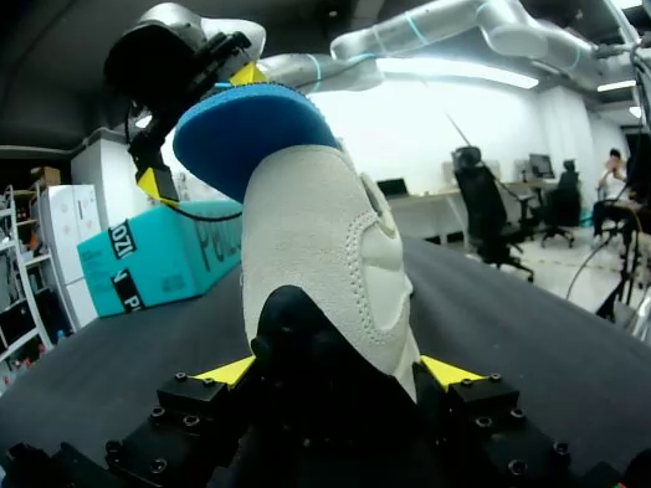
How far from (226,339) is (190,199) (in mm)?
3242

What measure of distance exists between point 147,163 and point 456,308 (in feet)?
0.923

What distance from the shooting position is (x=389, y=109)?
3.049 m

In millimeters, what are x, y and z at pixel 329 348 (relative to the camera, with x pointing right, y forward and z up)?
(1, 80, -33)

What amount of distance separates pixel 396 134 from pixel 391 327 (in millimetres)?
3448

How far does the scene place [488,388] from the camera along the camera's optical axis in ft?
0.196

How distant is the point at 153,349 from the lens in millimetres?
219

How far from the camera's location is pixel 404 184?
2.942 m

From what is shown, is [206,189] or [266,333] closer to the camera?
[266,333]

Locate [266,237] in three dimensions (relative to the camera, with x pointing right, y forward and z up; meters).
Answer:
(-0.021, 0.093, 0.002)

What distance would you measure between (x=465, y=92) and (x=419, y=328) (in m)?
4.199

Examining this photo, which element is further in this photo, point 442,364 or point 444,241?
point 444,241

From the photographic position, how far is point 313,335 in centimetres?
8.1

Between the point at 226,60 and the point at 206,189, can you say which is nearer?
the point at 226,60

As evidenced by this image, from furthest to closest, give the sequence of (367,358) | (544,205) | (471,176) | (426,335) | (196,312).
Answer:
1. (544,205)
2. (471,176)
3. (196,312)
4. (426,335)
5. (367,358)

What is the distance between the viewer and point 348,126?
3.063 m

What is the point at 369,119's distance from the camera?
10.043 feet

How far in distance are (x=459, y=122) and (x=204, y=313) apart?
12.823 feet

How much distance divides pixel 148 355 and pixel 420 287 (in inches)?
11.47

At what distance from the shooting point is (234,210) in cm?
65.8

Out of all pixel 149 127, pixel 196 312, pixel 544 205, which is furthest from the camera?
pixel 544 205

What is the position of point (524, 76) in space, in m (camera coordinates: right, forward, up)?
(2.964, 2.517, 2.696)

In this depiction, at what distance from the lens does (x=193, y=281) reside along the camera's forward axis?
37.9 cm
